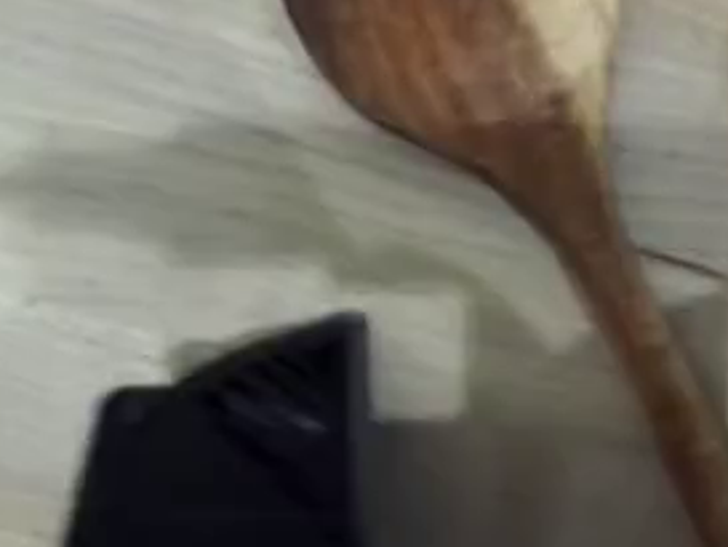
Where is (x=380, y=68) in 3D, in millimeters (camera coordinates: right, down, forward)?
(3, -42, 201)

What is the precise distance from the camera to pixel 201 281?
8.05 inches

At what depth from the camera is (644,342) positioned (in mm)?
207

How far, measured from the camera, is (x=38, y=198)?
0.202m

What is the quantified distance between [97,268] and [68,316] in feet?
0.038

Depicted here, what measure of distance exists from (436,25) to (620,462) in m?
0.102

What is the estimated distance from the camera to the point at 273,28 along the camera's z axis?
20.7 centimetres

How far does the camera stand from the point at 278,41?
0.207 m

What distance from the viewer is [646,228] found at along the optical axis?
0.701 ft

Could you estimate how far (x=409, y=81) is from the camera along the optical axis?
201 mm

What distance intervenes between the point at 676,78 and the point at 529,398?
0.077 metres

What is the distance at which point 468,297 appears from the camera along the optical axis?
0.210 meters

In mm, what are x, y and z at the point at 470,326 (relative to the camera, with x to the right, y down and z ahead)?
(23, 12, 210)

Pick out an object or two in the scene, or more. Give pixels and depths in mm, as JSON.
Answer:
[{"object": "spoon", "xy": [497, 54], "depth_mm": 203}]

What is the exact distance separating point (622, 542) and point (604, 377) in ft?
0.120
